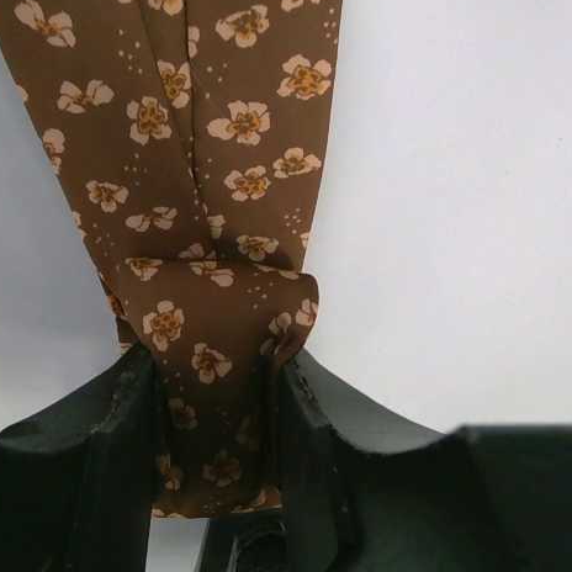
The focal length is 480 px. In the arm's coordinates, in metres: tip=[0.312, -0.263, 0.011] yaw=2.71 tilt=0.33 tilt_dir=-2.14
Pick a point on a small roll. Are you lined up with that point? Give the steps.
Small roll: at (213, 338)
Where the gripper would land: (217, 337)
Gap right in the image ≈ -0.001 m
Gap up in the image ≈ 0.022 m
Image right, in the arm's axes = (cos(yaw), sin(yaw)) = (cos(2.71), sin(2.71)) = (-0.908, 0.418)
Image up, in the arm's axes = (-sin(yaw), cos(yaw)) = (-0.418, -0.908)
Move = gap right * image right + gap up * image up = -0.001 * (-0.908, 0.418) + 0.022 * (-0.418, -0.908) = (-0.008, -0.020) m
New position = tip + move = (0.312, -0.263) + (-0.008, -0.020) = (0.304, -0.283) m
Distance to move = sqrt((-0.008)^2 + (-0.020)^2) = 0.022 m
Lined up (within 0.02 m)? 0.022 >= 0.02, so no
